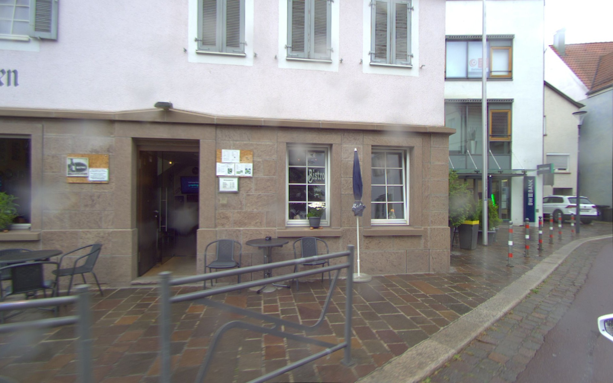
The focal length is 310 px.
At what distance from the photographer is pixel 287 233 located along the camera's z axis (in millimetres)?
5399

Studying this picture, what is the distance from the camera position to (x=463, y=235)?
27.5 feet

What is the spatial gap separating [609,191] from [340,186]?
26.2 meters

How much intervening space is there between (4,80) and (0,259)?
2.64 metres

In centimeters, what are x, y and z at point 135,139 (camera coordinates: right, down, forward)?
(-289, -86, 524)

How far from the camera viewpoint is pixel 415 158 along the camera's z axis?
231 inches

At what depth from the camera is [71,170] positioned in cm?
501

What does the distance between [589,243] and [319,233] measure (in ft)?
31.6

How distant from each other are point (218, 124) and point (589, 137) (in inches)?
1154

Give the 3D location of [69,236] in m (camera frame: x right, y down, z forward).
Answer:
(-3.79, 0.66, 4.97)

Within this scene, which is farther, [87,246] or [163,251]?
[163,251]

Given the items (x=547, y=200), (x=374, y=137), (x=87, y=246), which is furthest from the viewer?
(x=547, y=200)

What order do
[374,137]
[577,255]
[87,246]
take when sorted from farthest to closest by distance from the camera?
[577,255] → [374,137] → [87,246]

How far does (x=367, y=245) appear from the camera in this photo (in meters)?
5.72

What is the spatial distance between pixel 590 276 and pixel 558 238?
246 inches

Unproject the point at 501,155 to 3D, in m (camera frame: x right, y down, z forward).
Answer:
(9.82, -1.86, 16.03)

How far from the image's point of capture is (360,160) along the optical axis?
571 centimetres

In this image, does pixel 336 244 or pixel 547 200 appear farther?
pixel 547 200

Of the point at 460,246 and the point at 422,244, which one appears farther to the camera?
the point at 460,246

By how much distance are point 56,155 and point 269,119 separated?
3395 mm

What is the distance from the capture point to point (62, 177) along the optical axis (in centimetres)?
492

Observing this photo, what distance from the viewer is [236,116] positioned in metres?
5.35

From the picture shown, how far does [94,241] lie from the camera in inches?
197
